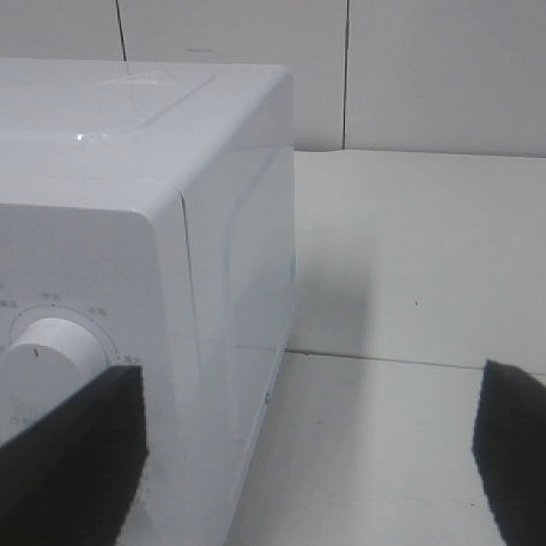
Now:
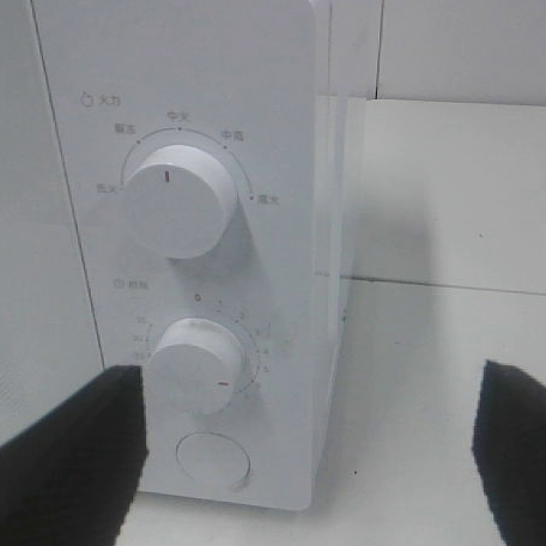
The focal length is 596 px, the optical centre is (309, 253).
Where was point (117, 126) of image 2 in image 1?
[2, 301]
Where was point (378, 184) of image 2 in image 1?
[330, 246]
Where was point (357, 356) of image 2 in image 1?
[279, 436]
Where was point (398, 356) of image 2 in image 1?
[317, 435]
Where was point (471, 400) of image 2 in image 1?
[376, 482]
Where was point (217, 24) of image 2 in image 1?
[75, 231]
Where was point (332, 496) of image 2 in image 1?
out of view
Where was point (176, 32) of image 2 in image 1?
[42, 236]
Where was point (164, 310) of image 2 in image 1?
hidden
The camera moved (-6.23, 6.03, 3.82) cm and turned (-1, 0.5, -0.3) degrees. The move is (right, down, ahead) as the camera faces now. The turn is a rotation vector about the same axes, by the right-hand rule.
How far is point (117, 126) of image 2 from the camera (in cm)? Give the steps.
Same point in image 1: (2, 301)
Lens distortion: small
Without the rotation = (2, 301) rotated by (1, -0.5, 0.3) degrees = (-4, 289)
Shift in y = 289 - 126 = 163 px
Pixels from centre = 289 - 253 = 36 px
Depth = (focal length * move down - pixels from centre * move ahead) / shift = (596 * 6.03 - 36 * 3.82) / 163 = (3593.88 - 137.52) / 163 = 3456.36 / 163 = 21.2 cm
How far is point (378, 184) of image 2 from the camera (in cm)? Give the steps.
Same point in image 1: (330, 246)
Lens distortion: small
Without the rotation = (330, 246) rotated by (1, -0.5, 0.3) degrees = (325, 236)
Shift in x = 325 - 378 = -53 px
Pixels from centre = 325 - 309 = 16 px
Depth = (focal length * move right - pixels from centre * move ahead) / shift = (596 * (-6.23) - 16 * 3.82) / (-53) = (-3713.08 - 61.12) / (-53) = -3774.2 / (-53) = 71.2 cm
